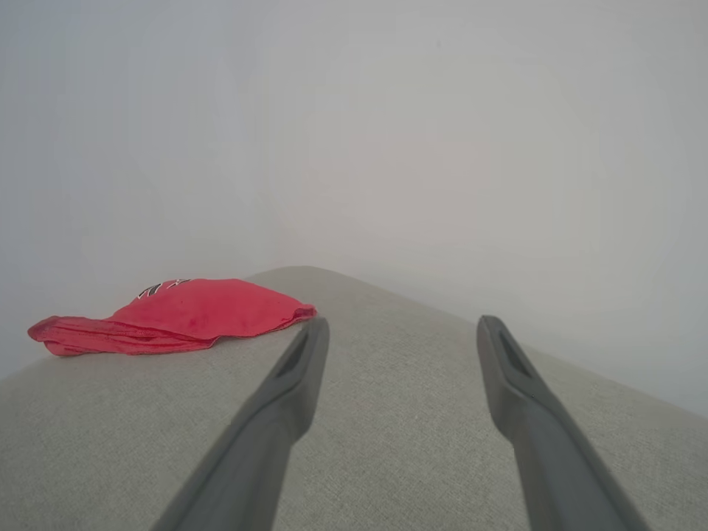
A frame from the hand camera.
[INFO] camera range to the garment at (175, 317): 46.8 cm
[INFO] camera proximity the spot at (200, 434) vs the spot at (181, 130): the spot at (200, 434)
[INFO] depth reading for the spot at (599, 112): 40.4 cm
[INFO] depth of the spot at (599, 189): 43.3 cm
